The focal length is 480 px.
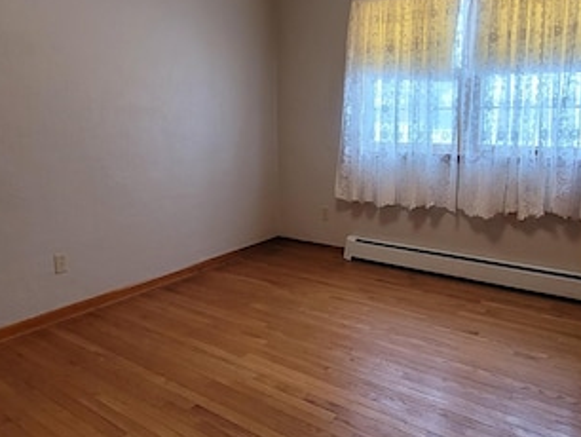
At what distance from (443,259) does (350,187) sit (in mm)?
911

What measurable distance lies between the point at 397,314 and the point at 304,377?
0.88 m

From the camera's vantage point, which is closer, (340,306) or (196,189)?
(340,306)

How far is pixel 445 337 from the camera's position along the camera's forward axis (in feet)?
8.51

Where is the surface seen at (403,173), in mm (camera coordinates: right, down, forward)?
(851, -353, 3558)

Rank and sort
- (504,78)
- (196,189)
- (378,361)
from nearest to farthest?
(378,361)
(504,78)
(196,189)

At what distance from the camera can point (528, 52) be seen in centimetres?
288

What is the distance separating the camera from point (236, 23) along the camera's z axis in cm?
374

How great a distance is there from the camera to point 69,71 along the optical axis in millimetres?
2754

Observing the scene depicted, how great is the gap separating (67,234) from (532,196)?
2881 mm

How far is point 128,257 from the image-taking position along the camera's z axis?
3.24m

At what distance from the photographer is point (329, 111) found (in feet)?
13.0

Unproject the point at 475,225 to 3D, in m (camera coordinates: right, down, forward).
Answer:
(1.31, 0.03, 3.36)

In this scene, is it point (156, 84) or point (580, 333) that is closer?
point (580, 333)

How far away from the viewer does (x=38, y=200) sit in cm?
274

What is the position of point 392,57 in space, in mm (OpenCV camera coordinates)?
(757, -1205, 3460)

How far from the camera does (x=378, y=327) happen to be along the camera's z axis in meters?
2.72

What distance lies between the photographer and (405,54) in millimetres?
3391

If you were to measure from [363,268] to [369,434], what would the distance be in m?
1.94

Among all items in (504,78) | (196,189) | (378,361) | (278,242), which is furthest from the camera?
(278,242)

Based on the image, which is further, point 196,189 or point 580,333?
point 196,189

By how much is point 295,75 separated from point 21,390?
3042mm

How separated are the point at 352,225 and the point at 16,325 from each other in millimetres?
2476
